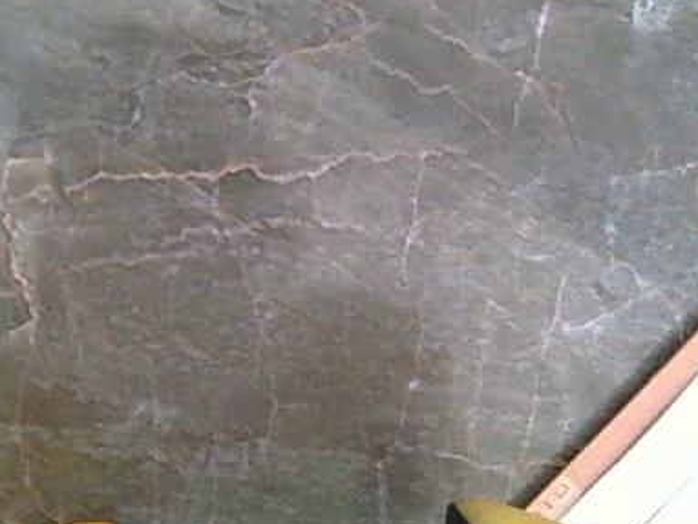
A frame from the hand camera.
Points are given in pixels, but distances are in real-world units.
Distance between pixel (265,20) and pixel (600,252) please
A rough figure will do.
Approx. 5 cm

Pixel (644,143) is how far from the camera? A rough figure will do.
Approx. 10 cm

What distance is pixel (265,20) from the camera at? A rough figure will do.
Approx. 8 cm

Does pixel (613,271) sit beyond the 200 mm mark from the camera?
Nope

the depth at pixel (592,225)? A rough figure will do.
Approx. 10 cm

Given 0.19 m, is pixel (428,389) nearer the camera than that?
Yep

